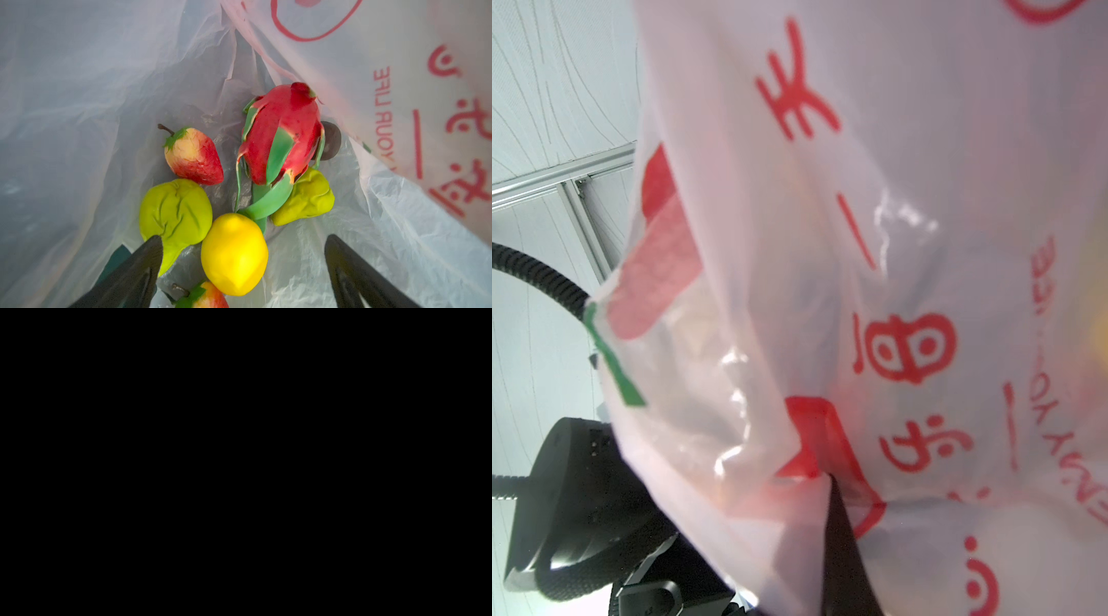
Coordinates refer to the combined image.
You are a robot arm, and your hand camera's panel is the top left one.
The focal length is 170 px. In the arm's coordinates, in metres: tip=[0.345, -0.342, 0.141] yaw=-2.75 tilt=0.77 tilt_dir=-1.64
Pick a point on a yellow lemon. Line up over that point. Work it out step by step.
Yellow lemon: pixel (233, 255)
Spot straight below the gripper: (208, 222)
Offset right in the image ≈ 0.024 m
Offset up in the image ≈ -0.028 m
Image right, in the arm's axes = (cos(yaw), sin(yaw)) = (cos(-2.75), sin(-2.75)) = (-0.924, -0.382)
Image up, in the arm's axes = (-sin(yaw), cos(yaw)) = (0.382, -0.924)
Move = offset right × image right + offset up × image up = 0.024 × (-0.924, -0.382) + (-0.028) × (0.382, -0.924) = (-0.033, 0.017) m
Goal = tip + move = (0.345, -0.342) + (-0.033, 0.017) = (0.312, -0.325) m
Length of the move = √((-0.033)² + 0.017²) = 0.037 m
Lined up before the move (within 0.02 m)? 0.037 ≥ 0.02, so no
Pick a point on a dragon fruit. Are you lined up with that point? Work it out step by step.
Dragon fruit: pixel (281, 134)
Spot straight below the gripper: (208, 222)
Offset right in the image ≈ 0.062 m
Offset up in the image ≈ 0.082 m
Image right, in the arm's axes = (cos(yaw), sin(yaw)) = (cos(-2.75), sin(-2.75)) = (-0.924, -0.382)
Image up, in the arm's axes = (-sin(yaw), cos(yaw)) = (0.382, -0.924)
Move = offset right × image right + offset up × image up = 0.062 × (-0.924, -0.382) + 0.082 × (0.382, -0.924) = (-0.026, -0.099) m
Goal = tip + move = (0.345, -0.342) + (-0.026, -0.099) = (0.319, -0.441) m
Length of the move = √((-0.026)² + (-0.099)²) = 0.102 m
Lined up (within 0.02 m)? 0.102 ≥ 0.02, so no
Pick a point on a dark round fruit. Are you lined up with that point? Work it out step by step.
Dark round fruit: pixel (330, 140)
Spot straight below the gripper: (208, 222)
Offset right in the image ≈ 0.172 m
Offset up in the image ≈ 0.096 m
Image right, in the arm's axes = (cos(yaw), sin(yaw)) = (cos(-2.75), sin(-2.75)) = (-0.924, -0.382)
Image up, in the arm's axes = (-sin(yaw), cos(yaw)) = (0.382, -0.924)
Move = offset right × image right + offset up × image up = 0.172 × (-0.924, -0.382) + 0.096 × (0.382, -0.924) = (-0.122, -0.154) m
Goal = tip + move = (0.345, -0.342) + (-0.122, -0.154) = (0.223, -0.496) m
Length of the move = √((-0.122)² + (-0.154)²) = 0.196 m
Lined up (within 0.02 m)? 0.196 ≥ 0.02, so no
